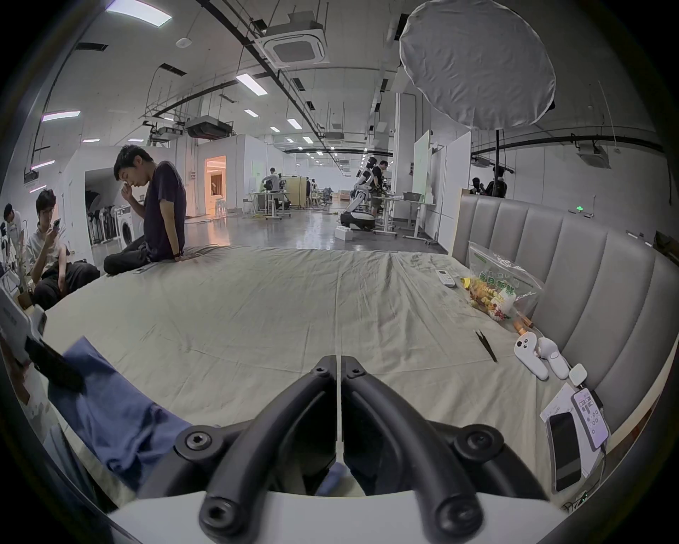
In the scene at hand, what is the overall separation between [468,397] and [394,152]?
6022 mm

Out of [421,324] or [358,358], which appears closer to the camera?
[358,358]

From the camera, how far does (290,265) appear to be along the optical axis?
2.625 feet

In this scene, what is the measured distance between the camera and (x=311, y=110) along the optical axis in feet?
18.675

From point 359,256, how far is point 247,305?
57.4 centimetres

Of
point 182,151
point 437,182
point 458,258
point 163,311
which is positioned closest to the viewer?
point 163,311

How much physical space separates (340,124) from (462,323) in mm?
7774

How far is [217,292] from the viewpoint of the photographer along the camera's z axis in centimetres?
55.3

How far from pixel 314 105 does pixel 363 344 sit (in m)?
8.053

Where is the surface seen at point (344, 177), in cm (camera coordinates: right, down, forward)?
(15.3, -316.4, 628.9)

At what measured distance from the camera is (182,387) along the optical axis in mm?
239

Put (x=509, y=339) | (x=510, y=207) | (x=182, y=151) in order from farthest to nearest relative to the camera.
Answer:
(x=182, y=151) > (x=510, y=207) > (x=509, y=339)

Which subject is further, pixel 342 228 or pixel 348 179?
pixel 348 179

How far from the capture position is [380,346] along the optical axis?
1.288ft

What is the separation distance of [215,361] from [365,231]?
387.0 centimetres

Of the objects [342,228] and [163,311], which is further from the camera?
[342,228]

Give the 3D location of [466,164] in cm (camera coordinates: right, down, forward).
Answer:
(161.0, -136.5, 197.1)

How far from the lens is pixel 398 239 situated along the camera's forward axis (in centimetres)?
351.8

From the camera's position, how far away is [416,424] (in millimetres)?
49

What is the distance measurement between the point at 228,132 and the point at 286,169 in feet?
8.706

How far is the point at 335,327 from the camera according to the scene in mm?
448

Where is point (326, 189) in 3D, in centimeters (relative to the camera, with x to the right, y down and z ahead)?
(-43.5, -274.4, 629.7)

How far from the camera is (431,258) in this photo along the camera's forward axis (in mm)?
956
